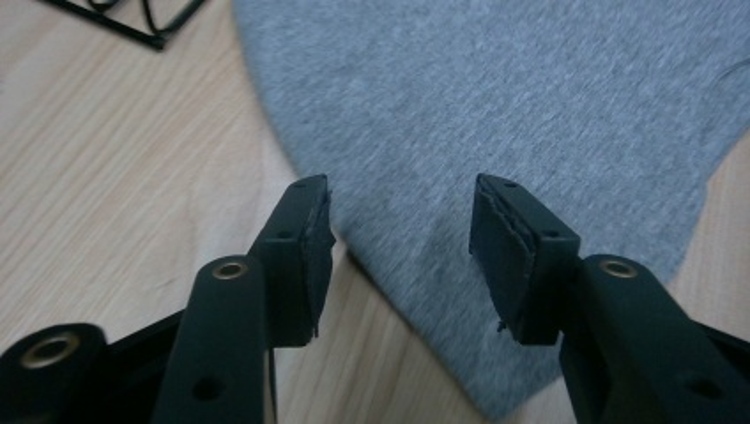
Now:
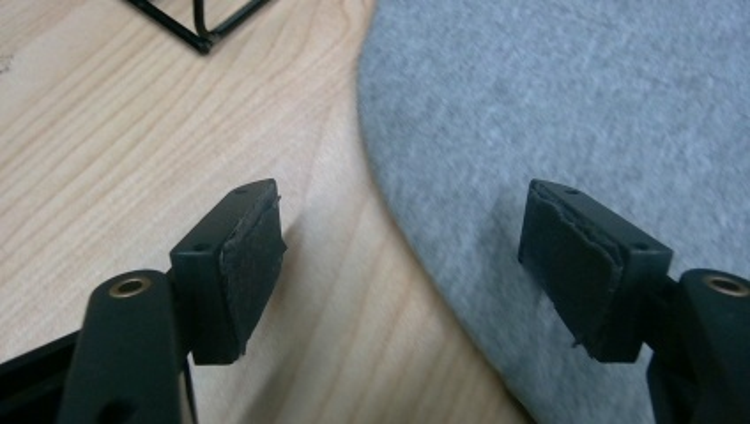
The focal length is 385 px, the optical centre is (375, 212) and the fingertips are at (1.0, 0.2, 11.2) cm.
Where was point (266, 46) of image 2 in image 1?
[211, 34]
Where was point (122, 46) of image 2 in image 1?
[91, 56]
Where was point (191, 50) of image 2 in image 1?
[149, 49]
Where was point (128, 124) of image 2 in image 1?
[106, 116]
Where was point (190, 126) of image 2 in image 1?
[158, 108]
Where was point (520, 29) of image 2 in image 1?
out of view
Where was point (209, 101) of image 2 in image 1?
[170, 86]
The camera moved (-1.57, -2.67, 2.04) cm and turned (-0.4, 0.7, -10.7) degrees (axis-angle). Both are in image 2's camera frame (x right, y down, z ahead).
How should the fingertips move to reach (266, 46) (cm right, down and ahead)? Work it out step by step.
Same point in image 1: (211, 34)
Lens distortion: small
Corrected for the turn = (211, 34) rotated by (0.4, -0.7, 10.7) degrees = (241, 2)
Parallax in y = 2 - 46 = -44 px
Pixels from centre = 2 - 212 = -210 px
Depth = (focal length * move down - pixels from centre * move ahead) / parallax = (385 * (-2.67) - (-210) * 2.04) / (-44) = (-1027.95 - (-428.4)) / (-44) = -599.55 / (-44) = 13.6 cm
Right of the camera = (x - centre x) * depth / focal length = (266 - 375) * 13.6 / 385 = -3.9 cm
Down from the camera = (y - centre y) * depth / focal length = (46 - 212) * 13.6 / 385 = -5.9 cm
Offset = (right, down, depth) - fingertips = (-3.9, -5.9, 13.6) - (1.0, 0.2, 11.2) = (-4.9, -6.1, 2.4) cm
Between the fingers? no
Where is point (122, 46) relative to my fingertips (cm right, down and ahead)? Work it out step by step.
Same point in image 1: (91, 56)
Lens distortion: small
Corrected for the turn = (91, 56) rotated by (0.4, -0.7, 10.7) degrees = (117, 0)
Parallax in y = 0 - 46 = -46 px
Pixels from centre = 0 - 212 = -212 px
Depth = (focal length * move down - pixels from centre * move ahead) / parallax = (385 * (-2.67) - (-212) * 2.04) / (-46) = (-1027.95 - (-432.48)) / (-46) = -595.47 / (-46) = 12.9 cm
Right of the camera = (x - centre x) * depth / focal length = (122 - 375) * 12.9 / 385 = -8.5 cm
Down from the camera = (y - centre y) * depth / focal length = (46 - 212) * 12.9 / 385 = -5.6 cm
Offset = (right, down, depth) - fingertips = (-8.5, -5.6, 12.9) - (1.0, 0.2, 11.2) = (-9.5, -5.8, 1.7) cm
Between the fingers? no
